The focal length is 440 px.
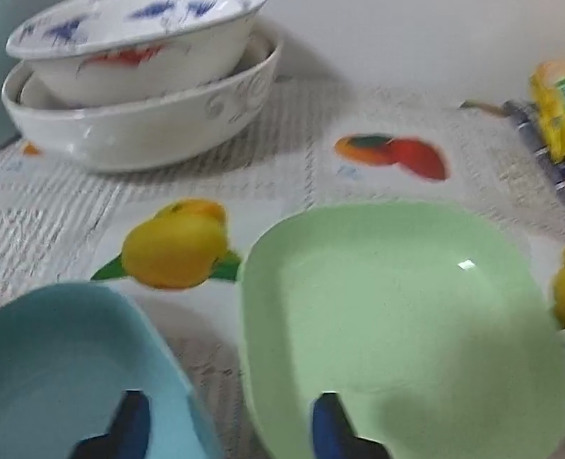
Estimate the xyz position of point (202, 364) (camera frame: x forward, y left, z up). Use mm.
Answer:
(183, 35, -59)

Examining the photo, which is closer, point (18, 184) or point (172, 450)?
point (172, 450)

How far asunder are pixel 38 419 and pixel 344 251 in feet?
0.560

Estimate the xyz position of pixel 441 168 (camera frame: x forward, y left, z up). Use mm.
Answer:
(300, -115, 46)

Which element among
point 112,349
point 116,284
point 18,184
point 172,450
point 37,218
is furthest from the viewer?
point 18,184

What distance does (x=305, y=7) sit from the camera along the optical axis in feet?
1.187

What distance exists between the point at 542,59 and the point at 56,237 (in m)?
0.465

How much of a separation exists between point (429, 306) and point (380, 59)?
268 millimetres

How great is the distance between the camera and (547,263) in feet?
0.778

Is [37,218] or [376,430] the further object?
[37,218]

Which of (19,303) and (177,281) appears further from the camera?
(177,281)

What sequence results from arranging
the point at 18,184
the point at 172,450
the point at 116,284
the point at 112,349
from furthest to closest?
the point at 18,184
the point at 116,284
the point at 112,349
the point at 172,450

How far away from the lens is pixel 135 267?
0.216 metres

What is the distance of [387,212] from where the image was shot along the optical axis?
222 mm

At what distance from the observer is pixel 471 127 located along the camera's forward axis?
35.2 cm

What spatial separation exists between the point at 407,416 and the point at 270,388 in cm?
6.1

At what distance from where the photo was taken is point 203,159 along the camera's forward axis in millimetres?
293

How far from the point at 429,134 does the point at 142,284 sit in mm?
250

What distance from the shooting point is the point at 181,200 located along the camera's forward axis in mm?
255

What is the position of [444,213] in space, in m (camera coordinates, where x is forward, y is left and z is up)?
(0.222, -0.087, 0.010)

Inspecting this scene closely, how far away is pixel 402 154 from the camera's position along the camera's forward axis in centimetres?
30.9

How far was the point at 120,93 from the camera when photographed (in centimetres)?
22.8

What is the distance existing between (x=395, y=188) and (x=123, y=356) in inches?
7.67
